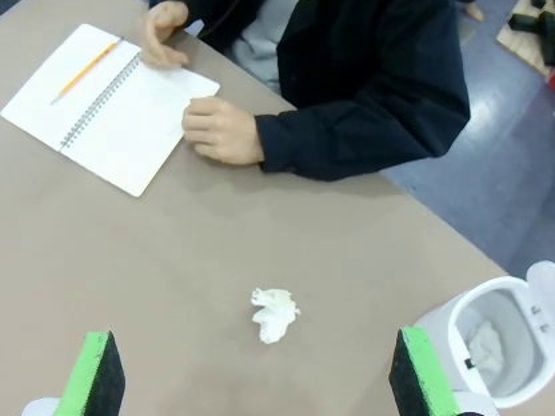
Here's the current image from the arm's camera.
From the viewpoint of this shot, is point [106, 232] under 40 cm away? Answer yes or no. no
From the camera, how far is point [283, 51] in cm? About 76.0 cm from the camera.
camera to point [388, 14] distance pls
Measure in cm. I'd estimate 59.3 cm.
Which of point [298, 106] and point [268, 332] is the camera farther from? My answer is point [298, 106].
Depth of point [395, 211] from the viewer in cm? Looks like 65.4 cm.
